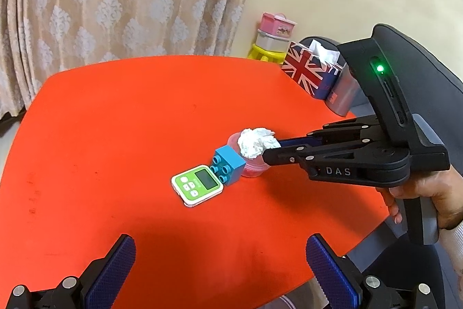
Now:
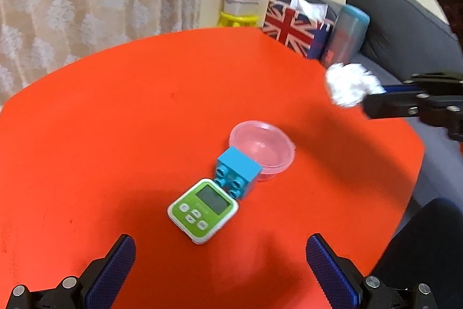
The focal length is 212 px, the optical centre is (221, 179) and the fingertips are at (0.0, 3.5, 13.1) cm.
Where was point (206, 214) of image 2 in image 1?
[198, 187]
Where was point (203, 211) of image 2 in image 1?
[197, 185]
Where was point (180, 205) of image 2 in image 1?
[181, 178]
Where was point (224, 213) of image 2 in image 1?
[212, 190]
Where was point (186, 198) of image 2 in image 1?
[187, 174]
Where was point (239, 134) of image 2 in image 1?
[236, 139]
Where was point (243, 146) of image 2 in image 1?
[236, 145]
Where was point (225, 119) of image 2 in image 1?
[230, 129]
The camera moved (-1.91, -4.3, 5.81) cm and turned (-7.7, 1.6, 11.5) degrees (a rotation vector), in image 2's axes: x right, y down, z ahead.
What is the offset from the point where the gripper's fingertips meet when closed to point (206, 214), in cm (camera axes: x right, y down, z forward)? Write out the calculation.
In image 1: (198, 187)
Lens distortion: small
With the camera's turn undone = (198, 187) rotated by (7.7, -1.6, -11.5) degrees = (191, 164)
Parallax in y = 164 - 214 = -50 px
Pixels from centre = 164 - 179 = -15 px
Depth = (focal length · move down - pixels from centre · move ahead) / parallax = (212 · (-4.3) - (-15) · 5.81) / (-50) = (-911.6 - (-87.15)) / (-50) = -824.45 / (-50) = 16.5 cm
Right of the camera = (x - centre x) · depth / focal length = (206 - 221) · 16.5 / 212 = -1.2 cm
Down from the camera = (y - centre y) · depth / focal length = (214 - 179) · 16.5 / 212 = 2.7 cm
From the fingertips = (right, down, depth) - fingertips = (-1.2, 2.7, 16.5) - (0.0, 3.5, 13.1) = (-1.2, -0.8, 3.4) cm
Is that point where the fingertips would close? no
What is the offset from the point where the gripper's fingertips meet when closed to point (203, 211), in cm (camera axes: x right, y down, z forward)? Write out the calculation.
In image 1: (197, 185)
Lens distortion: small
With the camera's turn undone = (197, 185) rotated by (7.7, -1.6, -11.5) degrees = (190, 162)
Parallax in y = 162 - 211 = -49 px
Pixels from centre = 162 - 179 = -17 px
Depth = (focal length · move down - pixels from centre · move ahead) / parallax = (212 · (-4.3) - (-17) · 5.81) / (-49) = (-911.6 - (-98.77)) / (-49) = -812.83 / (-49) = 16.6 cm
Right of the camera = (x - centre x) · depth / focal length = (203 - 221) · 16.6 / 212 = -1.4 cm
Down from the camera = (y - centre y) · depth / focal length = (211 - 179) · 16.6 / 212 = 2.5 cm
From the fingertips = (right, down, depth) - fingertips = (-1.4, 2.5, 16.6) - (0.0, 3.5, 13.1) = (-1.4, -1.0, 3.5) cm
Is that point where the fingertips would close? no
